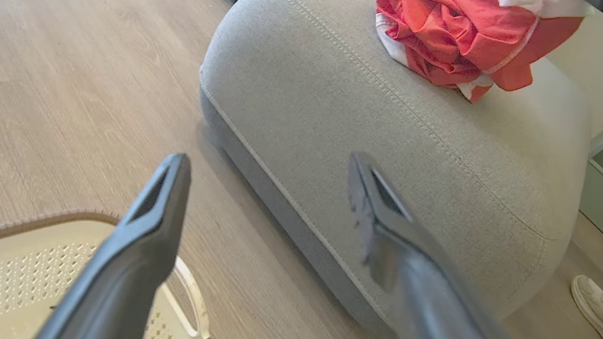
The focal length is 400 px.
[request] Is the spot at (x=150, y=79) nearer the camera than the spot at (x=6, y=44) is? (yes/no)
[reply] No
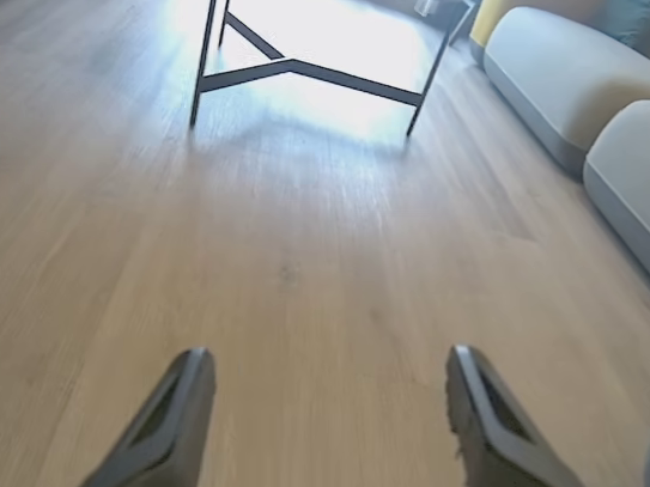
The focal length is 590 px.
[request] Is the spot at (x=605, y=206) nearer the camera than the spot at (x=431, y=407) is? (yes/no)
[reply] No
